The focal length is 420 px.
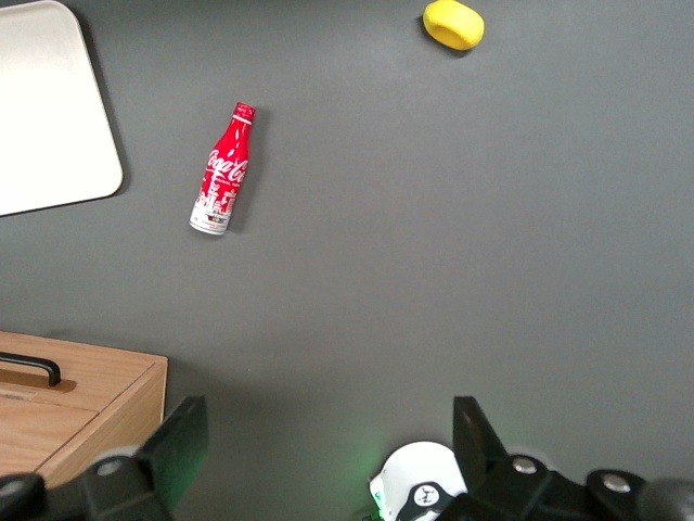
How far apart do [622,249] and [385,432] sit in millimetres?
497

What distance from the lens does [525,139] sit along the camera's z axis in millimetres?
629

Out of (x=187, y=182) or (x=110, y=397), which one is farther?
(x=187, y=182)

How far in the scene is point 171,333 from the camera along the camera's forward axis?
68.1 centimetres

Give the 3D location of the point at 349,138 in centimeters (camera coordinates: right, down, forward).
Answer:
(-0.4, -18.3, 62.3)

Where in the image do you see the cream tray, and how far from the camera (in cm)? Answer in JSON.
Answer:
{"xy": [43, 109], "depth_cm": 60.5}

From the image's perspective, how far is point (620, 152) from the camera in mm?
635

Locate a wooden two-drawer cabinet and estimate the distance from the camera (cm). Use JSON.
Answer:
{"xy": [65, 403], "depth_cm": 53.3}

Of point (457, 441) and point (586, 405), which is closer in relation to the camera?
point (457, 441)

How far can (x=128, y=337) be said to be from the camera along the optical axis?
68.2cm

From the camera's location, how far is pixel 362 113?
2.020 ft

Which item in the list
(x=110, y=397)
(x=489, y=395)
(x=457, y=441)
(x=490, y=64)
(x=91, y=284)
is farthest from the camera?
(x=489, y=395)

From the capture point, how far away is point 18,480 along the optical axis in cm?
9.1

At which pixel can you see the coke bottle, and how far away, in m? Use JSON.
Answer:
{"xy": [222, 175], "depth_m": 0.578}

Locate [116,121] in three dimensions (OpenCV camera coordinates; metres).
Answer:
(-0.348, -0.207, 0.612)

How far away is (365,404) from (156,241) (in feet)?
1.42

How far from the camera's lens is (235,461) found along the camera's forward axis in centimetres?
73.2

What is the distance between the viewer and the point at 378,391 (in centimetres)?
70.9

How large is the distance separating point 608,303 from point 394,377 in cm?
37.6

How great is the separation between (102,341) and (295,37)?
1.858 feet
